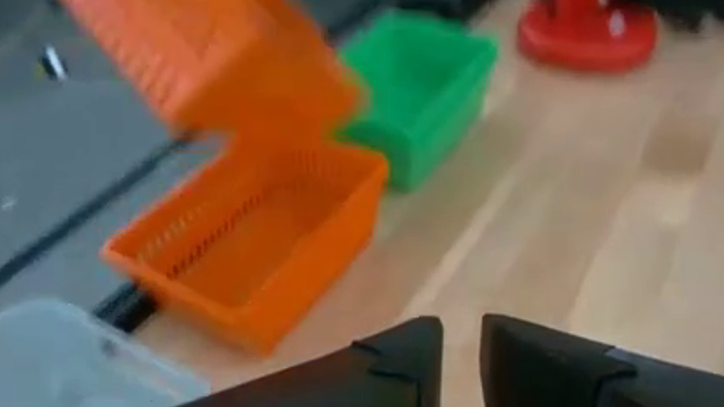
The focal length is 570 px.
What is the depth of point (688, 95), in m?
0.571
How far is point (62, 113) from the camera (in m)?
2.076
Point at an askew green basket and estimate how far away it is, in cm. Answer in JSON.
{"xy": [423, 64], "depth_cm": 52.3}
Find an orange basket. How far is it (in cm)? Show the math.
Location: (248, 241)
Edges: (202, 171), (329, 284)
Size in pixels = sqrt((329 - 202)^2 + (284 - 171)^2) = 170 px
Real size: about 11.6 cm
Distance = focal length * real size / size in pixels = 570 * 11.6 / 170 = 38.9 cm
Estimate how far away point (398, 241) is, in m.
0.429
